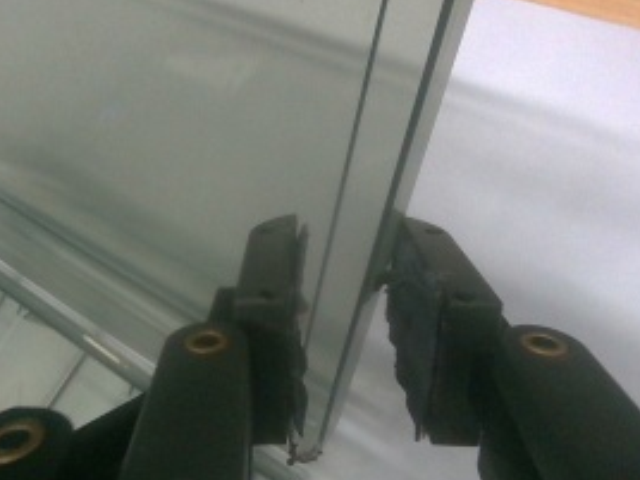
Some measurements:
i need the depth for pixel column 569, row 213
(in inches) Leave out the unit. 7.3
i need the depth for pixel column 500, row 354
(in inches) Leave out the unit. 2.8
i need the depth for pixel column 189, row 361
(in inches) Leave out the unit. 2.6
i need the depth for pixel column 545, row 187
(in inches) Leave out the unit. 7.5
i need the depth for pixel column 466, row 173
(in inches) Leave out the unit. 7.8
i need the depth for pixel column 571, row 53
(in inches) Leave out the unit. 8.3
